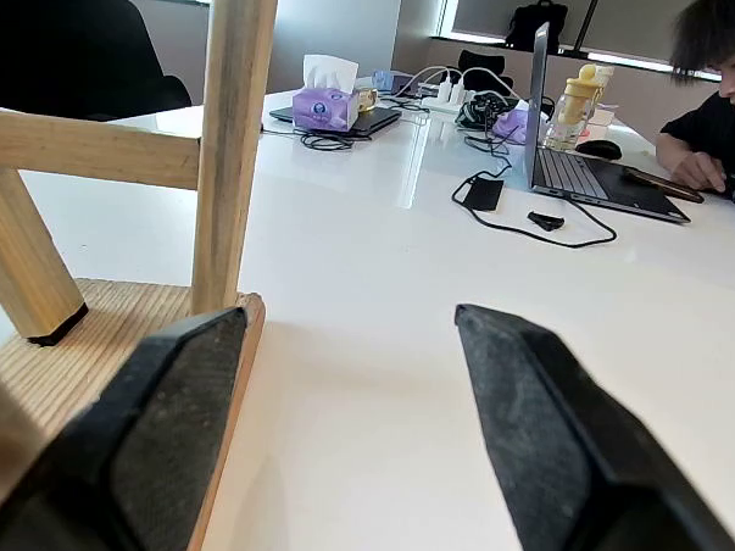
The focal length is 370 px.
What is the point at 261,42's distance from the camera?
0.13 meters

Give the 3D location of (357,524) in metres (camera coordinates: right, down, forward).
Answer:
(-0.004, 0.110, 0.158)

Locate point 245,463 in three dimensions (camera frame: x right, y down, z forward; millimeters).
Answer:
(-59, 91, 174)

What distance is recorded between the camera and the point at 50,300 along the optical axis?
19.2cm

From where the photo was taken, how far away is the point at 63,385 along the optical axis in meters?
0.18

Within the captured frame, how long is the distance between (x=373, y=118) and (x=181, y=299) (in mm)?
621

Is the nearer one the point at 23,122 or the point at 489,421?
the point at 489,421

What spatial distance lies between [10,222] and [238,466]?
0.16 metres

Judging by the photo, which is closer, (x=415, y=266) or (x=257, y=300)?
(x=257, y=300)

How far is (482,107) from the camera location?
0.84m

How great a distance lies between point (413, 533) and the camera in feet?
0.52

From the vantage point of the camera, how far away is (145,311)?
0.735 feet

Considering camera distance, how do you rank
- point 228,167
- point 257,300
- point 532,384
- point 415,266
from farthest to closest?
point 415,266 > point 257,300 > point 228,167 > point 532,384

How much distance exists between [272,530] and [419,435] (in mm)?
86

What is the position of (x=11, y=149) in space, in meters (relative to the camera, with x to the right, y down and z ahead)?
(-0.150, -0.053, 0.155)

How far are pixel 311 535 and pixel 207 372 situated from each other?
0.388ft

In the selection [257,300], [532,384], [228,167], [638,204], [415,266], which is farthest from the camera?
[638,204]

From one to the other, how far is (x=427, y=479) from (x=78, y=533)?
0.532 ft

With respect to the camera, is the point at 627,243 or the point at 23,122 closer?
the point at 23,122

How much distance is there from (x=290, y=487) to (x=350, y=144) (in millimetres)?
569

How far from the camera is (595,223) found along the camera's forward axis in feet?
1.56

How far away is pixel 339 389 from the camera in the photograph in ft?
0.71

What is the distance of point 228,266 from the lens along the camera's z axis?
0.16 m
